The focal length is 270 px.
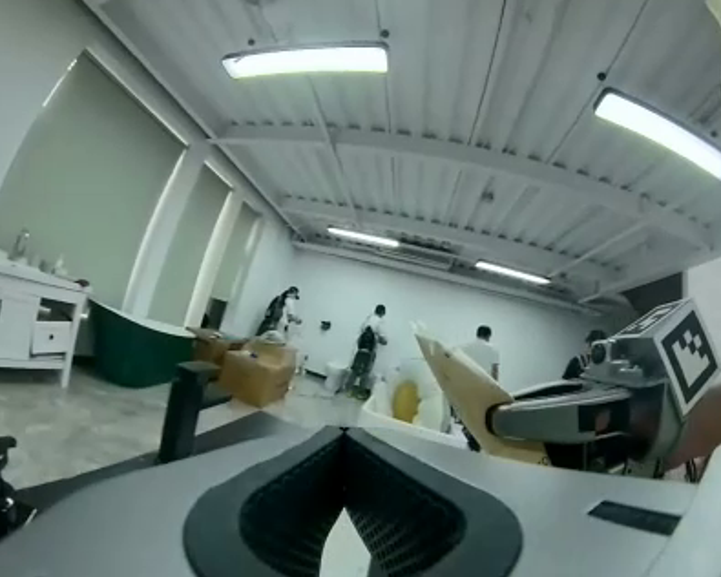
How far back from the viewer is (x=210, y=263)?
3687mm

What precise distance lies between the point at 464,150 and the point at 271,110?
2.009 meters

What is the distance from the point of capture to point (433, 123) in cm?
220.8

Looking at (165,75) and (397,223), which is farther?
(397,223)

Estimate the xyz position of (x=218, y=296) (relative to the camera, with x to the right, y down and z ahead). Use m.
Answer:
(-2.334, 0.137, 4.177)

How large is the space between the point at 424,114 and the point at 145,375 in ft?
11.528

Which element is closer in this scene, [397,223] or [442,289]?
[397,223]

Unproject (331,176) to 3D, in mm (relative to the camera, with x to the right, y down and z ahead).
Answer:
(-391, -1544, 3594)

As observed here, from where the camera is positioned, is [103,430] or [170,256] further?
[170,256]

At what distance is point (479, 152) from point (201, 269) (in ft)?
12.401

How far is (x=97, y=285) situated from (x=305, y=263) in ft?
12.352

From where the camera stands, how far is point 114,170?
1962 millimetres

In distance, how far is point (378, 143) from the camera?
2.491 meters

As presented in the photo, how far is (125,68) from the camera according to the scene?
161.6 cm

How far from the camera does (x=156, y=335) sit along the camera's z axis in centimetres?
214.9

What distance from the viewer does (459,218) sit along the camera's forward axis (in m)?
3.766

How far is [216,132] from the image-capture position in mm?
2761

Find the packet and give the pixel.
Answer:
(451, 377)
